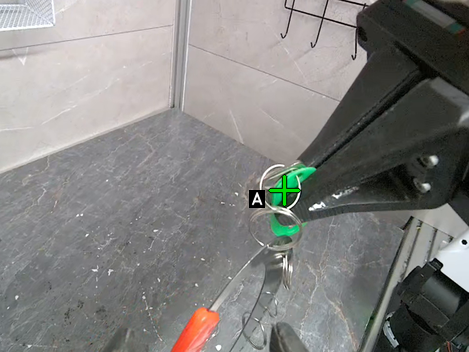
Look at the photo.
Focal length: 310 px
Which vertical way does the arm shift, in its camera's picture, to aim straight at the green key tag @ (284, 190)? Up.
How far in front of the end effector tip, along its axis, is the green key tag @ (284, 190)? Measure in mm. Around 55 mm.
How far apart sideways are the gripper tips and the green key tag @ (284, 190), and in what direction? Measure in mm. Right 36 mm.
